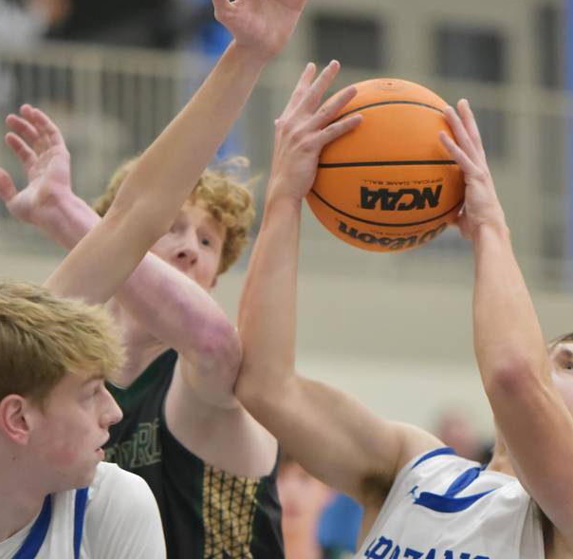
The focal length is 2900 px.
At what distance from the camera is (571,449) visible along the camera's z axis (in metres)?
6.10

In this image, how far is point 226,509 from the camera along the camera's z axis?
7.41 m

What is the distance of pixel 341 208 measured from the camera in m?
6.97

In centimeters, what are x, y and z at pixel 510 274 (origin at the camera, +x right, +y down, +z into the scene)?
(50, -1, 652)

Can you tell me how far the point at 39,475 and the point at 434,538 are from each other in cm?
106

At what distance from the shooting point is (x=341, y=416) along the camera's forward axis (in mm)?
6906

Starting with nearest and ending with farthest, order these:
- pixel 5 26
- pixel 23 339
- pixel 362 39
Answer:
1. pixel 23 339
2. pixel 5 26
3. pixel 362 39

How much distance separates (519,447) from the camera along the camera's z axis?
6.13 m

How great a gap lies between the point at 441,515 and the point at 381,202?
2.58 feet

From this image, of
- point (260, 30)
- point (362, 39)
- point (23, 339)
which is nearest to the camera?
point (23, 339)

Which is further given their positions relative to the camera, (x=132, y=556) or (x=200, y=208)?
(x=200, y=208)

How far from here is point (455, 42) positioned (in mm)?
28111

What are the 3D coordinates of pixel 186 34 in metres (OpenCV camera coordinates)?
(-0.82, -2.00, 23.76)

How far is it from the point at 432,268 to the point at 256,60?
16.5 metres

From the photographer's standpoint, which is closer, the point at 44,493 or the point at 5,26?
the point at 44,493

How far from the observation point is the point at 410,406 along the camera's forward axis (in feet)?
73.9

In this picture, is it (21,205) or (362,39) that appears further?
(362,39)

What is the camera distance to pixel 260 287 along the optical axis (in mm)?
6901

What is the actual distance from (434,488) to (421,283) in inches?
639

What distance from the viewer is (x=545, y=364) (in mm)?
6226

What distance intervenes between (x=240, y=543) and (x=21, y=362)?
181cm

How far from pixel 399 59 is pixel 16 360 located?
21.9 meters

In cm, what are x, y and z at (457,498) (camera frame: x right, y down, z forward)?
(39, 50, 661)
